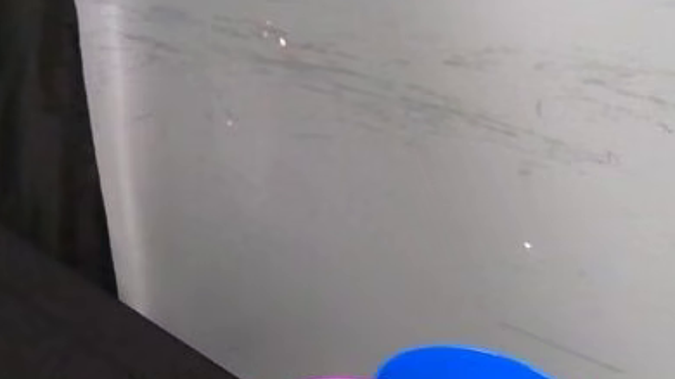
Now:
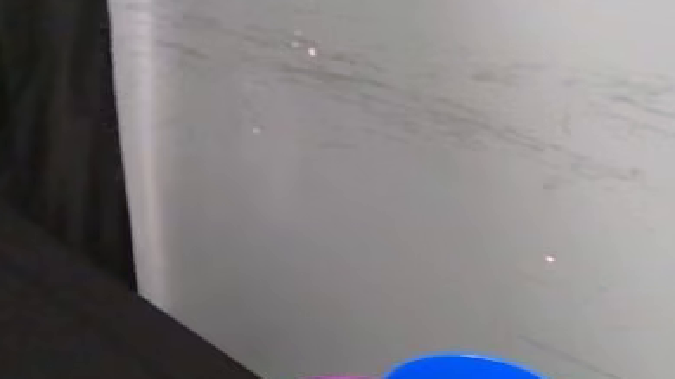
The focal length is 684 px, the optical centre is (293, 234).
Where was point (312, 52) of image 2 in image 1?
[282, 42]
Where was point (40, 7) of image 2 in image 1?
[4, 4]
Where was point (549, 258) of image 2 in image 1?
[527, 244]
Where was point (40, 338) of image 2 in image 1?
[12, 344]
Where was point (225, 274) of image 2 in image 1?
[205, 269]
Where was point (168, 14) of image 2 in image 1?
[137, 7]
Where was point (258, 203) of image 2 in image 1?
[235, 197]
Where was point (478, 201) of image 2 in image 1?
[454, 189]
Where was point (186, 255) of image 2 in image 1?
[164, 251]
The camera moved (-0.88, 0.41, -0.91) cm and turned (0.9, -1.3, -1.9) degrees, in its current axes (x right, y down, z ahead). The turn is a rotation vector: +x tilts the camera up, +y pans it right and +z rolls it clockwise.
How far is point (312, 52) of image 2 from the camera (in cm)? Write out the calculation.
Match in image 1: (282, 42)
Lens distortion: small
Without the rotation = (282, 42) rotated by (-0.9, 1.3, 1.9) degrees = (304, 54)
Parallax in x = 304 - 312 = -8 px, too small to triangulate
Depth by eye ≈ 78.1 cm
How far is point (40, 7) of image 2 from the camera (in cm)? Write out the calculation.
Match in image 1: (4, 4)
Lens distortion: small
Without the rotation = (4, 4) rotated by (-0.9, 1.3, 1.9) degrees = (31, 9)
Parallax in x = 31 - 40 = -9 px, too small to triangulate
Depth by eye ≈ 86.4 cm
